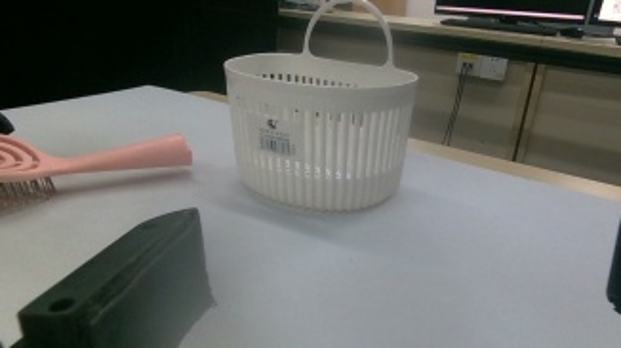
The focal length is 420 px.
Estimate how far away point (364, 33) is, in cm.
154.6
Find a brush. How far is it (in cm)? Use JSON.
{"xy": [69, 162], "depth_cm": 32.2}
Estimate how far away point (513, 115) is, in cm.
145.0
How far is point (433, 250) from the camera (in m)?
0.291
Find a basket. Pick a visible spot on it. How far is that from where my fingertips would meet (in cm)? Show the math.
Where the fingertips would meet: at (401, 217), depth ≈ 11.2 cm
Basket: at (322, 132), depth ≈ 29.4 cm
Ahead = object depth - fingertip depth = 29.4 - 11.2 = 18.2 cm
Right of the fingertips ≈ -4.1 cm
Down from the fingertips ≈ -5.0 cm
Total distance = √(ahead² + right² + down²) = √(18.2² + (-4.1)² + (-5.0)²) = 19.3 cm
